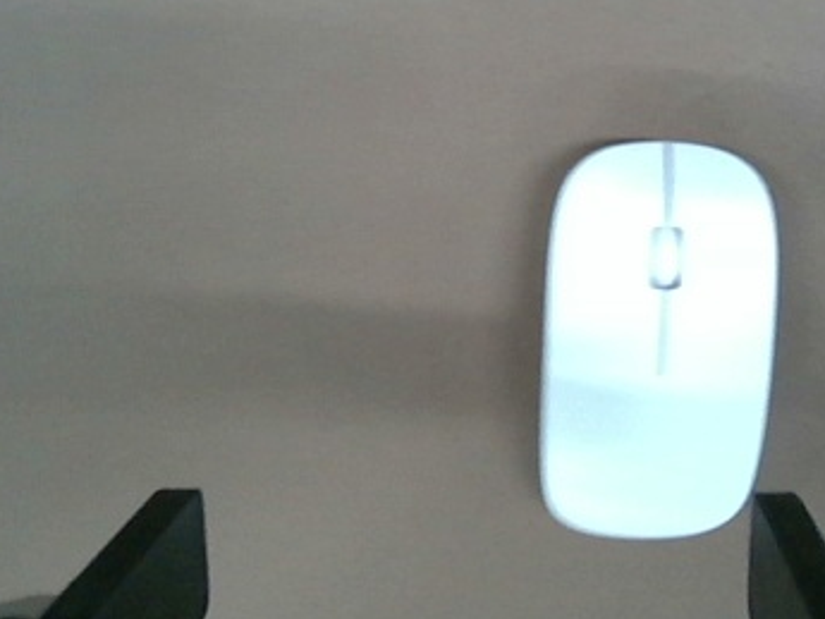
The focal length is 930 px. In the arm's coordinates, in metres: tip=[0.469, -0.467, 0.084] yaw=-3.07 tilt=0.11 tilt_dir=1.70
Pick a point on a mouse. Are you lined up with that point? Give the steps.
Mouse: at (663, 225)
Where the gripper would land: (496, 352)
Offset right in the picture ≈ 0.043 m
Offset up in the picture ≈ 0.040 m
Picture right, in the arm's axes = (cos(yaw), sin(yaw)) = (cos(-3.07), sin(-3.07)) = (-0.997, -0.072)
Picture up, in the arm's axes = (-sin(yaw), cos(yaw)) = (0.072, -0.997)
Move = offset right × picture right + offset up × picture up = 0.043 × (-0.997, -0.072) + 0.040 × (0.072, -0.997) = (-0.040, -0.043) m
Goal = tip + move = (0.469, -0.467) + (-0.040, -0.043) = (0.429, -0.510) m
Length of the move = √((-0.040)² + (-0.043)²) = 0.059 m
Lined up (within 0.02 m)? 0.059 ≥ 0.02, so no
